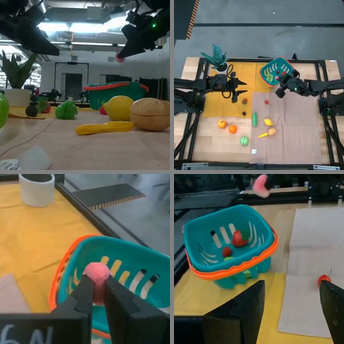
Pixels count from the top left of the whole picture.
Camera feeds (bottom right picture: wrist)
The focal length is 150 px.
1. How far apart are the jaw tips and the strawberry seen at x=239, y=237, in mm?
322 millimeters
